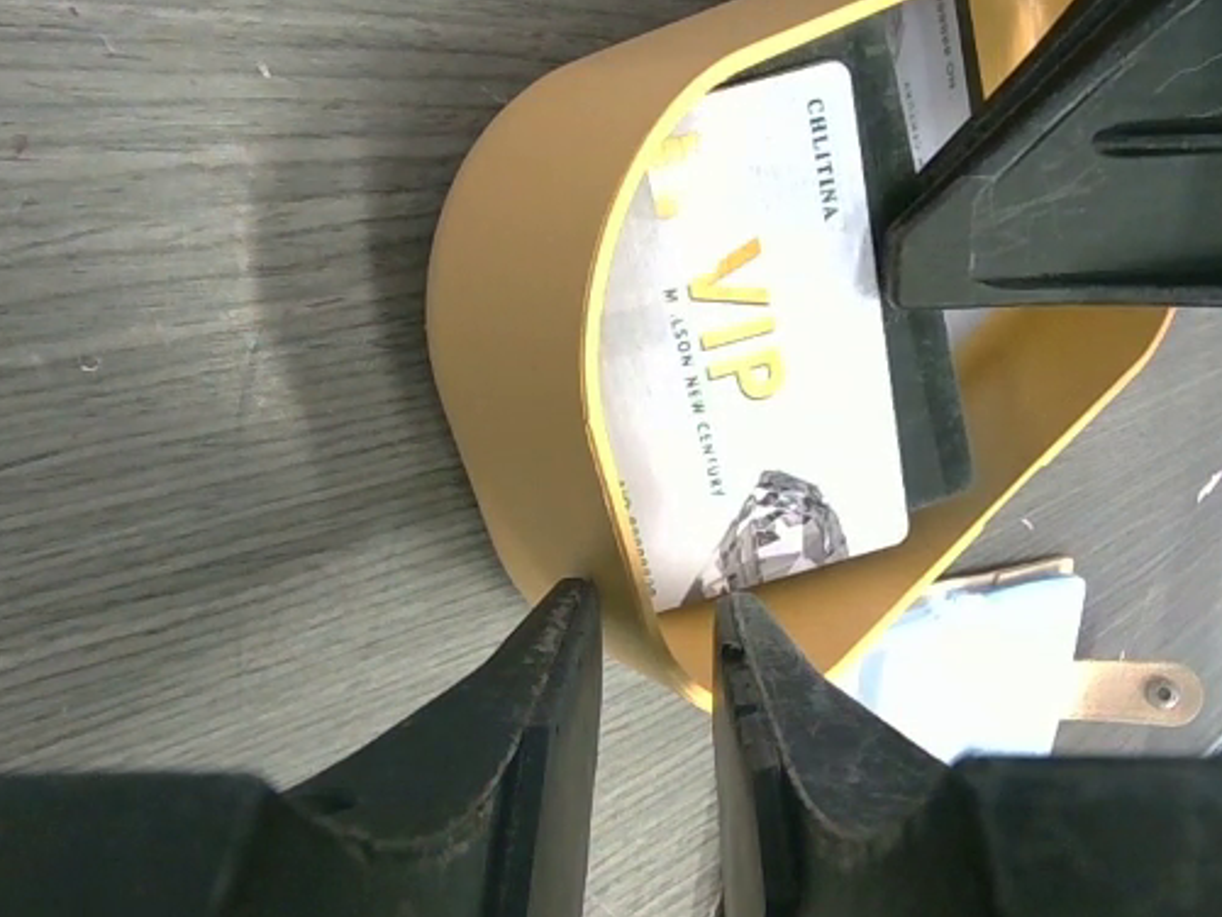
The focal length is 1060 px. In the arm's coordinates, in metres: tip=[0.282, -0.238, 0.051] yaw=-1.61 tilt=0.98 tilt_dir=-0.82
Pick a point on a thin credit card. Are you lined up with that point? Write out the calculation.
Thin credit card: at (750, 413)
Spot straight below the gripper: (491, 545)
Offset right in the picture ≈ 0.029 m
Offset up in the picture ≈ 0.022 m
Picture right, in the arm's axes = (cos(yaw), sin(yaw)) = (cos(-1.61), sin(-1.61)) = (-0.039, -0.999)
Picture up, in the arm's axes = (-sin(yaw), cos(yaw)) = (0.999, -0.039)
Move = offset right × picture right + offset up × picture up = 0.029 × (-0.039, -0.999) + 0.022 × (0.999, -0.039) = (0.021, -0.030) m
New position = tip + move = (0.282, -0.238) + (0.021, -0.030) = (0.303, -0.268) m
Distance to move = √(0.021² + (-0.030)²) = 0.037 m
Lined up (within 0.02 m)? 0.037 ≥ 0.02, so no
